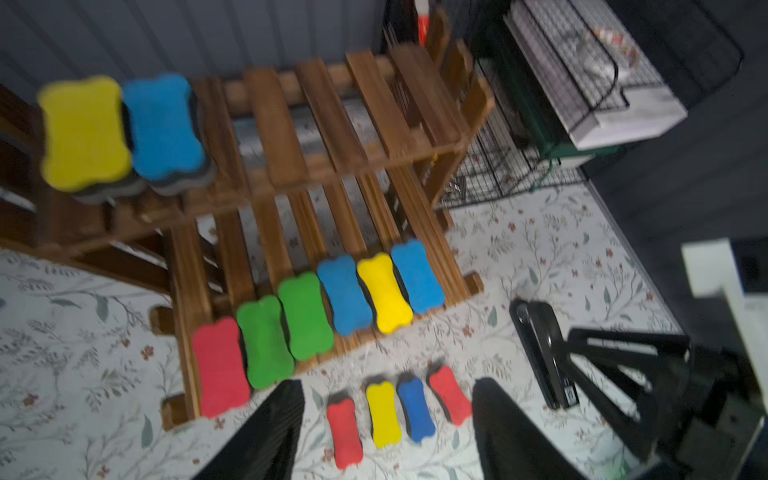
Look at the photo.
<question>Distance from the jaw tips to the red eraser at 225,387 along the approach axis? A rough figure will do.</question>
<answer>Moving straight along its axis, the tool tip reaches the level of the red eraser at 225,387 after 8 cm.</answer>
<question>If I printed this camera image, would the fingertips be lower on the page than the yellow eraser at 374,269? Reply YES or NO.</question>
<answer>YES.</answer>
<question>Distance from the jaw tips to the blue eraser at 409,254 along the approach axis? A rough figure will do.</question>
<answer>Moving straight along its axis, the tool tip reaches the level of the blue eraser at 409,254 after 18 cm.</answer>
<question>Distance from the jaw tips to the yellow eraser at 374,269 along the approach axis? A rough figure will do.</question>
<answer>Moving straight along its axis, the tool tip reaches the level of the yellow eraser at 374,269 after 16 cm.</answer>
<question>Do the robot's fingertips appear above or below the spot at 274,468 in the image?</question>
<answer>The robot's fingertips appear above the spot at 274,468 in the image.</answer>
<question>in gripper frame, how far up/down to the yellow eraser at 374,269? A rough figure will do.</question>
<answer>The up/down offset of the yellow eraser at 374,269 from the tool axis, in the tool frame, is 6 cm down.</answer>
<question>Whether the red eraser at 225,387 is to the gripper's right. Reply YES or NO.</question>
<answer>NO.</answer>
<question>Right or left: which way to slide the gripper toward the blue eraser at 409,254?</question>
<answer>Horizontally, the blue eraser at 409,254 is offset from the gripper to the right.</answer>
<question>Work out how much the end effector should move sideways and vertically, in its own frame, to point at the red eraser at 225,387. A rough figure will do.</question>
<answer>Aligning the claw with the red eraser at 225,387 in the gripper's frame takes 13 cm left and 11 cm down.</answer>
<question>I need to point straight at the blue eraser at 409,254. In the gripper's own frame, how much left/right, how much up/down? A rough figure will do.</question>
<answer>In the gripper's frame, pointing the fingers straight at the blue eraser at 409,254 calls for a shift of 3 cm right and 5 cm down.</answer>
